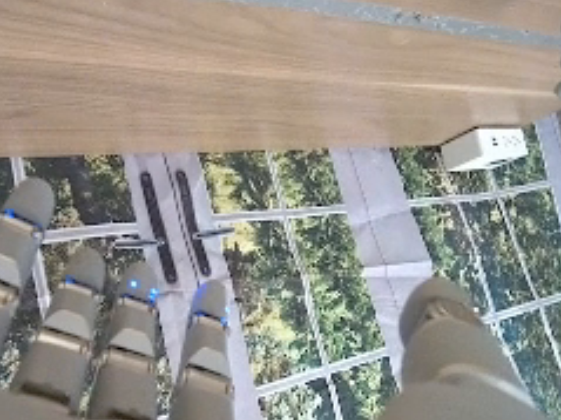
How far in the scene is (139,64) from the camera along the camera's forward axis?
430 millimetres

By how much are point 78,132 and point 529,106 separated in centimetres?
71.4

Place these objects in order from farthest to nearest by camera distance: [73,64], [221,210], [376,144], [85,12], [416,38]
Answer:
[376,144]
[221,210]
[416,38]
[73,64]
[85,12]

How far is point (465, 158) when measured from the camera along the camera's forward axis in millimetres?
944

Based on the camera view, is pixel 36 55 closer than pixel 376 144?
Yes

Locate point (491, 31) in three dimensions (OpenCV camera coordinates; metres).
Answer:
(0.205, -0.159, 0.593)

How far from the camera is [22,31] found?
348 millimetres

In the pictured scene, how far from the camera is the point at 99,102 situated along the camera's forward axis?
46.4 centimetres

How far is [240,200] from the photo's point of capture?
0.669 meters

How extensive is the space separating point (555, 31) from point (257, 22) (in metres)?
0.380

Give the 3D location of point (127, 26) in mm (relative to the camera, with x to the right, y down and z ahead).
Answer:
(-111, -119, 383)

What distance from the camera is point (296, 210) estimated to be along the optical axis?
72.4 centimetres

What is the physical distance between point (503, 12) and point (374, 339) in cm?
38.3

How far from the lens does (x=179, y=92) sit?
49.6cm

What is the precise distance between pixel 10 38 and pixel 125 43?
82 mm

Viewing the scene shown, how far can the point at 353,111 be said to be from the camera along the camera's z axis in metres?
0.686

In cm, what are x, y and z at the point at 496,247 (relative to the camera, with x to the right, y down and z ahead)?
(37.1, 6.9, 98.2)

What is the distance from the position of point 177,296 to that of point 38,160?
7.76 inches

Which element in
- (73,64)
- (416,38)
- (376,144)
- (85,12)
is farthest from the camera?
(376,144)

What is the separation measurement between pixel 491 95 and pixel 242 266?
41.7 cm

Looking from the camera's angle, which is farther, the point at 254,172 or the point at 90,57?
the point at 254,172

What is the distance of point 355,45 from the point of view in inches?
20.63

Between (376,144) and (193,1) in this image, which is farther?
(376,144)
